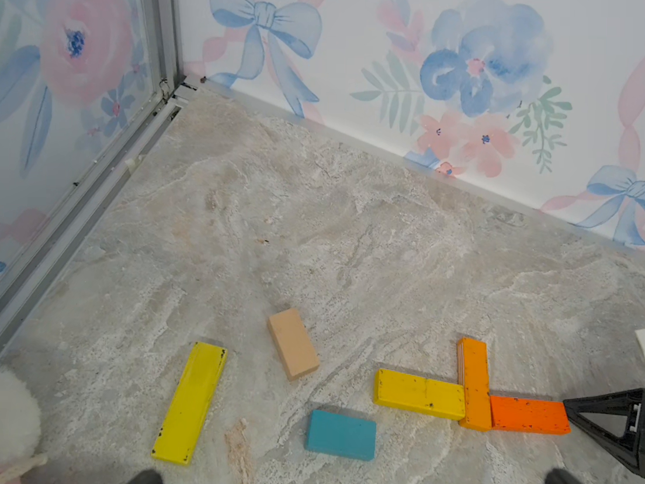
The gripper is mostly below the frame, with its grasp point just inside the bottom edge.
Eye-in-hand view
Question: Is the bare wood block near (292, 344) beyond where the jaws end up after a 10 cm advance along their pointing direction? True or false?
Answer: True.

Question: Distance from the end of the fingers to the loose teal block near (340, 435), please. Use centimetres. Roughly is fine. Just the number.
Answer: 26

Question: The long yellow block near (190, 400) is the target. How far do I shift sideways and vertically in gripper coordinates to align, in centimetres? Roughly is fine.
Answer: left 13 / down 15

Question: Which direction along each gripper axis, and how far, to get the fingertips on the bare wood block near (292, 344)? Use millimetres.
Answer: left 59 / down 141 / forward 230

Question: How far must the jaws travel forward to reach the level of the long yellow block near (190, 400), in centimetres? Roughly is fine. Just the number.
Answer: 17

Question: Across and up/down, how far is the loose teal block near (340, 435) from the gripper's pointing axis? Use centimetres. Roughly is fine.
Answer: left 1 / down 19

